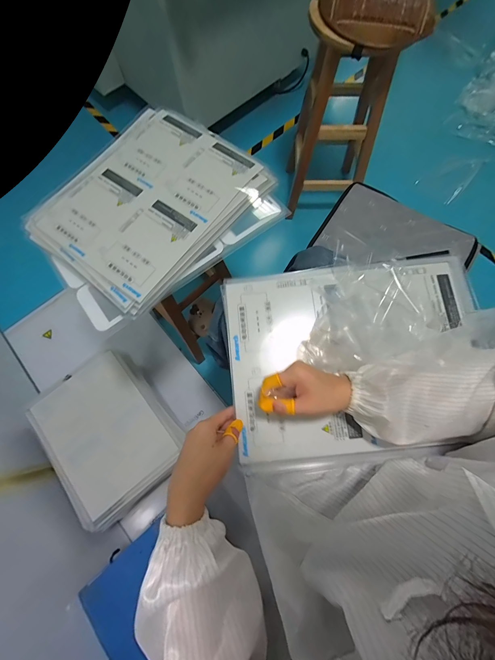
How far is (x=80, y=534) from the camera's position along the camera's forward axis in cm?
80.0

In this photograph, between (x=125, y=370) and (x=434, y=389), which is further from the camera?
(x=125, y=370)

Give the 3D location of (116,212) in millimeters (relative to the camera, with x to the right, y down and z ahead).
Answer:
(-249, -222, 523)

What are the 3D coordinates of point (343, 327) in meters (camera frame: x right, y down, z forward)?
(0.152, -0.004, 0.437)

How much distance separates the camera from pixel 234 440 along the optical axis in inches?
13.84

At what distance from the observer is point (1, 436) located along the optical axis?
86.3 cm

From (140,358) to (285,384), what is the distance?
0.803 metres

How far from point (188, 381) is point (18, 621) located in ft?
2.261

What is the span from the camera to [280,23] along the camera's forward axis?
1157mm

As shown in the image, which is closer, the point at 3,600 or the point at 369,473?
the point at 369,473

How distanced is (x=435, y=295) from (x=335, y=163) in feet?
3.724

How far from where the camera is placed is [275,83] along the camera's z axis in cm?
138.3

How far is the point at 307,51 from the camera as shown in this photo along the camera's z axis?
129.3cm

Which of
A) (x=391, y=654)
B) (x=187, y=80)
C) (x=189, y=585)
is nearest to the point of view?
(x=391, y=654)

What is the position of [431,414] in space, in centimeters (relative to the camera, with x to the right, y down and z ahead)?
(22.2, 10.1, 33.3)

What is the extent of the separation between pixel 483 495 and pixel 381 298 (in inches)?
11.90

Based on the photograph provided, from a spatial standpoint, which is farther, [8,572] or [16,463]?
[16,463]

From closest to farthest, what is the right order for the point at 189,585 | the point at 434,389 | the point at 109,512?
the point at 189,585
the point at 434,389
the point at 109,512

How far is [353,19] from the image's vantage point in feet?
2.200

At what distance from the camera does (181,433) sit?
2.704 feet

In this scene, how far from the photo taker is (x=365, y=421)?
0.368 m

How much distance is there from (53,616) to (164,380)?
62.8 centimetres

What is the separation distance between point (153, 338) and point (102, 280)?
2.047 ft
